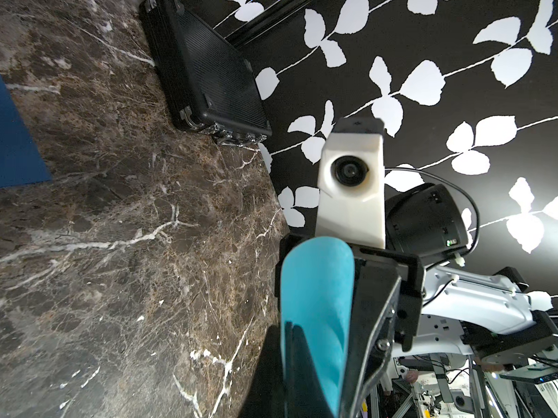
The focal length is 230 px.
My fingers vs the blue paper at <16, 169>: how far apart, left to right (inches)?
Left 9.1 inches
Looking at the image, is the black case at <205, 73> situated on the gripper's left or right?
Left
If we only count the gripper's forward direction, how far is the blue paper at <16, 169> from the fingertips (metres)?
0.128 metres
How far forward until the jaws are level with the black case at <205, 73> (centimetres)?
39.5 centimetres
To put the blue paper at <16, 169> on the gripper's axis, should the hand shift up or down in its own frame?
Up
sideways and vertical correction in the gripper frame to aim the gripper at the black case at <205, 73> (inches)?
Left 5.7 inches / up 3.6 inches
